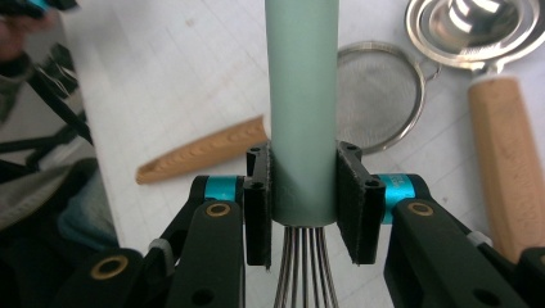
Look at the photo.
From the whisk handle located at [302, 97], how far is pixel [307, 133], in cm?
1.2 cm

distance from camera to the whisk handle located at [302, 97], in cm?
9.1 cm

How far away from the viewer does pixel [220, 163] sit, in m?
0.203 m

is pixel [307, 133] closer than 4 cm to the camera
Nope

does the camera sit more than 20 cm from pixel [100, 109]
Yep

